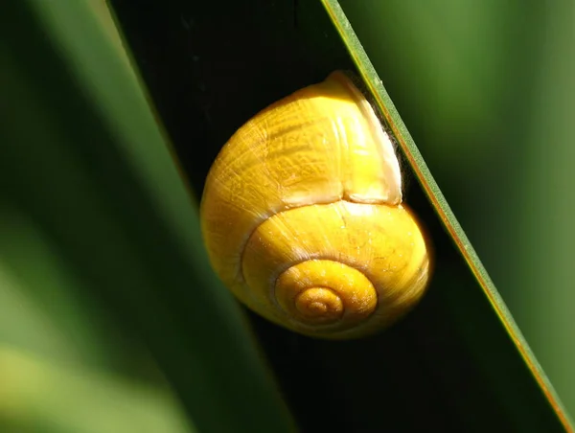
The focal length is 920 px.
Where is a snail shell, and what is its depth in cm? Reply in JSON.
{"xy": [315, 216], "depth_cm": 7.0}
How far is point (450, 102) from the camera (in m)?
0.079
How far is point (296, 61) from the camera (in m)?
0.073
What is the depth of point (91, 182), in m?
0.078
